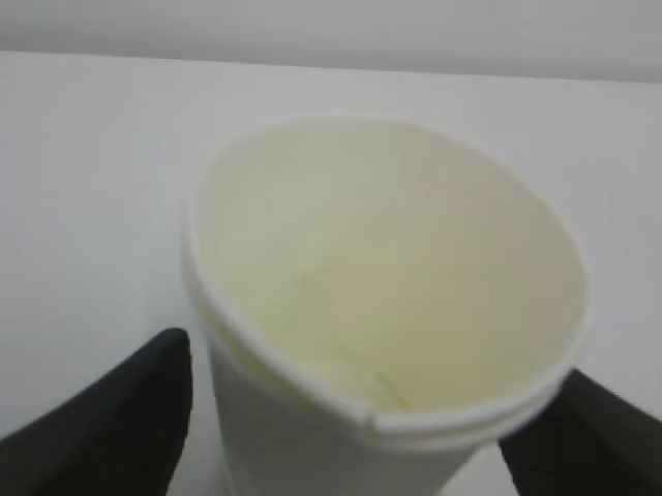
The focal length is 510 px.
distance camera to the point at x=115, y=226: 191 mm
the point at x=217, y=121 observed depth: 260 mm
closer one (the point at x=24, y=196, the point at x=373, y=134): the point at x=373, y=134
the point at x=170, y=71 range from camera: 294 mm
the point at x=600, y=48 depth: 406 mm
the point at x=564, y=209 z-depth: 245 mm
